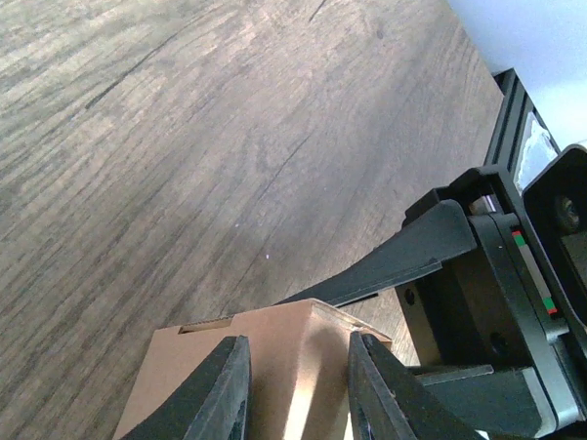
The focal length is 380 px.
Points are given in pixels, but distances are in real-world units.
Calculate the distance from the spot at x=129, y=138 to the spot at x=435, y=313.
Best guess: 17.6cm.
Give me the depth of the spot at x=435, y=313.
I'd estimate 16.5cm.
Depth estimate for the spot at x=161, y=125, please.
21.6cm, roughly.
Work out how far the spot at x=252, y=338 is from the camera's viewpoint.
Depth: 10.7cm.
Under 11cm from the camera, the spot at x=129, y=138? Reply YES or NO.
NO
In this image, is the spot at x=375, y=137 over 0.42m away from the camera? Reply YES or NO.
NO
